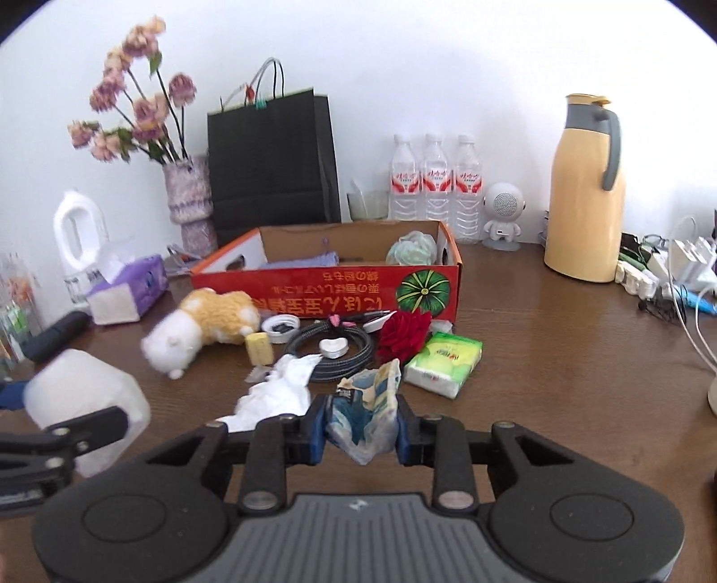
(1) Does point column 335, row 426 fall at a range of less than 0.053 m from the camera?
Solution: no
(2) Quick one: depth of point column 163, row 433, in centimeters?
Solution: 23.3 cm
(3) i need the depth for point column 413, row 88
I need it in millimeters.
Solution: 529 mm
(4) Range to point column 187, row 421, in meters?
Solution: 0.246 m
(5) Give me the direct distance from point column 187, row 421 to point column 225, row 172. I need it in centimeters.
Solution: 52.2 cm
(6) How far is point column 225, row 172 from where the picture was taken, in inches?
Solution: 22.7 in
